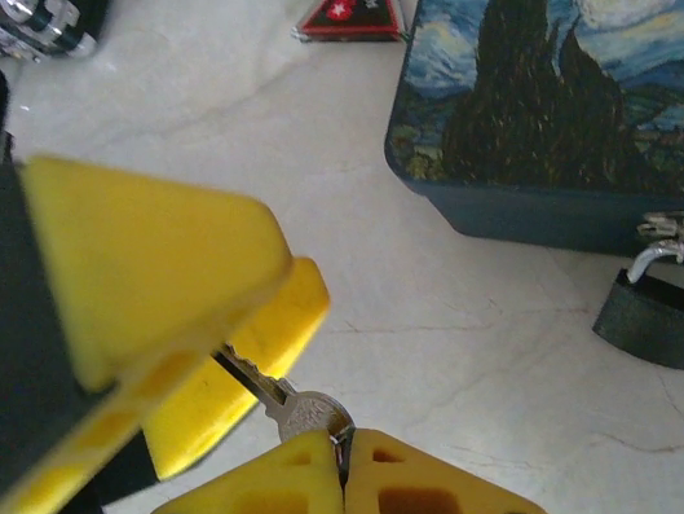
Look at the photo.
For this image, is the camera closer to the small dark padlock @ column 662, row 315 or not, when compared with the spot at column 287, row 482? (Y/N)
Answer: N
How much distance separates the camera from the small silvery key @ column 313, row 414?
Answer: 93 mm
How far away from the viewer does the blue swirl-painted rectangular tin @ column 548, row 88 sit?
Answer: 144 mm
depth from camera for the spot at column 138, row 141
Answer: 330 mm
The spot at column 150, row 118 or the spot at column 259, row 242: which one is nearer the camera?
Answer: the spot at column 259, row 242
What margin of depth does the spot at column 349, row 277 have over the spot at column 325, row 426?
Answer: 150 mm
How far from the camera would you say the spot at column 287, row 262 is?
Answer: 86 mm
